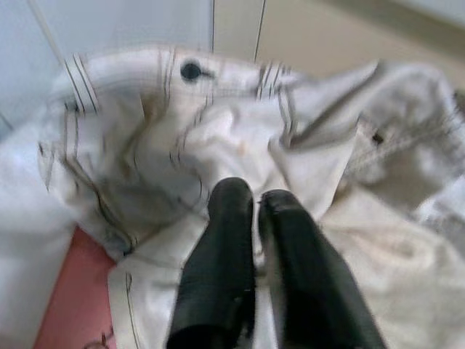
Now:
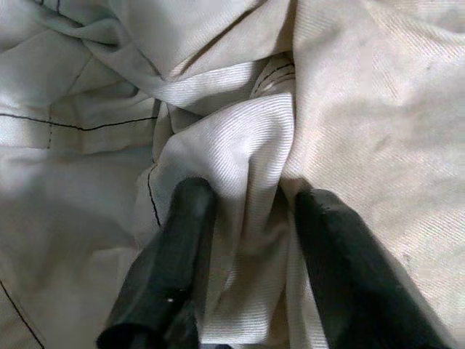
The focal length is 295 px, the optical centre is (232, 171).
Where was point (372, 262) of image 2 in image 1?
on the gripper
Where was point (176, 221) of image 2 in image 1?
on the gripper
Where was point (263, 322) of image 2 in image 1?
out of view
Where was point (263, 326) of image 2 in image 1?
out of view
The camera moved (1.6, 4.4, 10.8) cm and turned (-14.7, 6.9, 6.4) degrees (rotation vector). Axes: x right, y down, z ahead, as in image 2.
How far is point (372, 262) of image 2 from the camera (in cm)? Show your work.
Match in image 1: it moves with the camera, so can't triangulate
Depth ≈ 6.2 cm
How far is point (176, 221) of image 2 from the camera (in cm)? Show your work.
Match in image 1: it moves with the camera, so can't triangulate
Depth ≈ 7.3 cm
